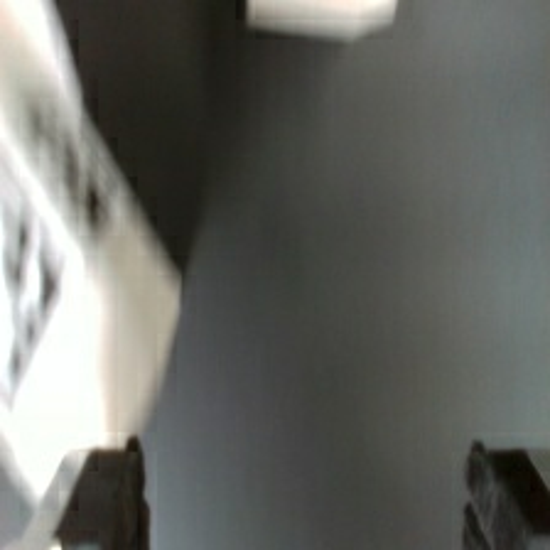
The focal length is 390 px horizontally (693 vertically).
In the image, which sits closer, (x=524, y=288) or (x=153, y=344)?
(x=153, y=344)

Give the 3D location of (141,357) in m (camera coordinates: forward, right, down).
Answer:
(0.098, -0.035, 0.012)

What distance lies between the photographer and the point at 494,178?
0.121 metres

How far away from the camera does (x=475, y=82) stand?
116mm

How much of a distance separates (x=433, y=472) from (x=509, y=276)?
4.4 cm

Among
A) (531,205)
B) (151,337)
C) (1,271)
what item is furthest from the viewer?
(531,205)

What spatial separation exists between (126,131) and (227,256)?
0.112 feet

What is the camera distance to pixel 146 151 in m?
0.110

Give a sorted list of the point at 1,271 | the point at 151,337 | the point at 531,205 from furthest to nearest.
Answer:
the point at 531,205 > the point at 151,337 > the point at 1,271

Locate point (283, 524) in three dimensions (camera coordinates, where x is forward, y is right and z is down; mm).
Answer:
(131, 2, 48)

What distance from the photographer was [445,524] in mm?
137

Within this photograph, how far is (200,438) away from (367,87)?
0.080m

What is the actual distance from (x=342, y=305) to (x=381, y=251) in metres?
0.015

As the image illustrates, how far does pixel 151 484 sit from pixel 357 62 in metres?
0.097

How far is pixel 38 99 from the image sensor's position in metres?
0.094

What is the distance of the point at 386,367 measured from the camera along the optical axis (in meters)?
0.127

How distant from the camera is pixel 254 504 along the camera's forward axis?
0.129 m

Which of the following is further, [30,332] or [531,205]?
[531,205]

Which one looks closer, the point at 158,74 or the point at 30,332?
the point at 30,332

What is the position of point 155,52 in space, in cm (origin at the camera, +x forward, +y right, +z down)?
(10.6, -3.4, -3.4)

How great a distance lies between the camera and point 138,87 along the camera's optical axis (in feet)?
0.352

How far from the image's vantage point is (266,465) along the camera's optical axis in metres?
0.127

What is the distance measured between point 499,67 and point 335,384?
73mm
